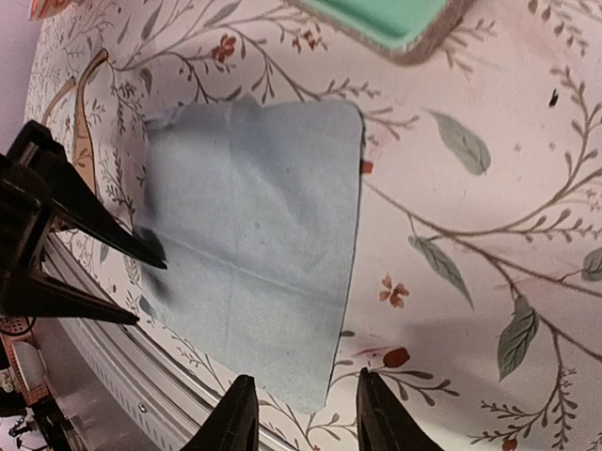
Find the gripper displacement, left-right and up-down in the camera view, that aligns it with the light blue cloth at x=251, y=194.
(a) 0.9 inches left, 1.6 inches up
(b) 0.9 inches right, 1.6 inches down
(c) 0.9 inches right, 1.6 inches up
(d) 0.9 inches left, 1.6 inches down
a

how much further forward from the gripper tips to the light blue cloth at x=251, y=194
(a) 4.9 inches
(b) 2.6 inches
b

